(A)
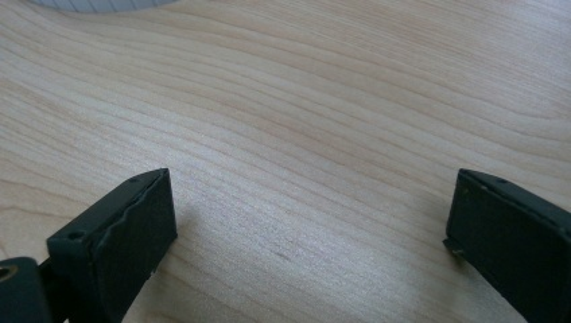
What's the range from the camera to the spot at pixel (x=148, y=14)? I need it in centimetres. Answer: Approximately 14.6 centimetres.
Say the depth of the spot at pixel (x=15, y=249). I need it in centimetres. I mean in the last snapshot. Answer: Approximately 9.3 centimetres.
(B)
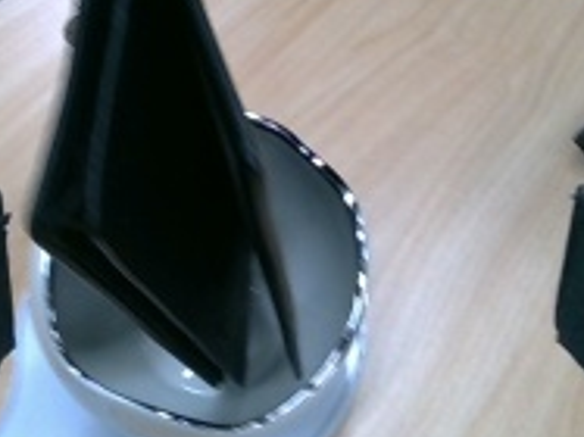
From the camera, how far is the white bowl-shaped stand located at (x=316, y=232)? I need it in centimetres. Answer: Approximately 29.8 centimetres.
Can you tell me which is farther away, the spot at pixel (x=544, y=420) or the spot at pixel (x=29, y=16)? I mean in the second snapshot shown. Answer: The spot at pixel (x=29, y=16).
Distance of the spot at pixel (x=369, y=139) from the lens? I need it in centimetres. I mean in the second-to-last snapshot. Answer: Approximately 11.2 centimetres.
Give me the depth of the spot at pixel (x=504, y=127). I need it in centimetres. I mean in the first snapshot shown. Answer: Approximately 11.4 centimetres.
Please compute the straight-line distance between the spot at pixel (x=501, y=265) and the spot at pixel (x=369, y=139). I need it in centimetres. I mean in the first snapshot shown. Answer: Approximately 5.8 centimetres.
